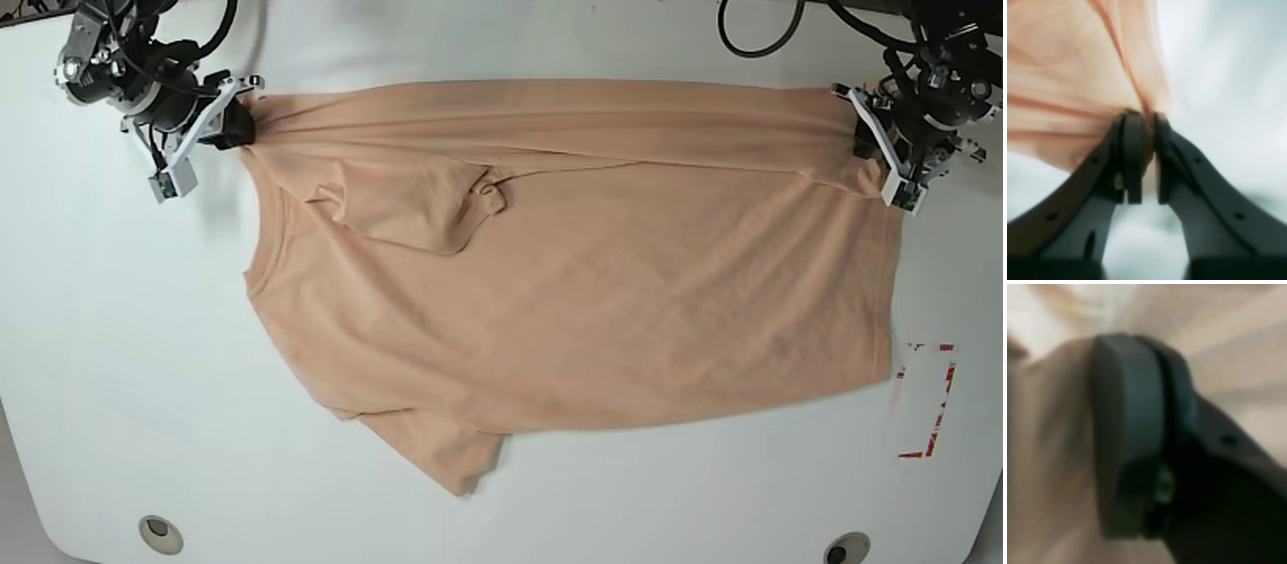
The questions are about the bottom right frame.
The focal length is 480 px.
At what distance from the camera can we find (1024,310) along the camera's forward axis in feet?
0.345

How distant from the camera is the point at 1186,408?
0.290ft

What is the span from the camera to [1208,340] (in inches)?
4.84

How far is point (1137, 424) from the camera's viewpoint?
86mm

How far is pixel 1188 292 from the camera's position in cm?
11.7

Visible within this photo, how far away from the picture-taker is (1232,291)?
120mm

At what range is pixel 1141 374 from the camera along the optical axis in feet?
0.289

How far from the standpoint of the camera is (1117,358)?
0.299 ft

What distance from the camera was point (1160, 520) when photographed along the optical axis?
9.8 cm
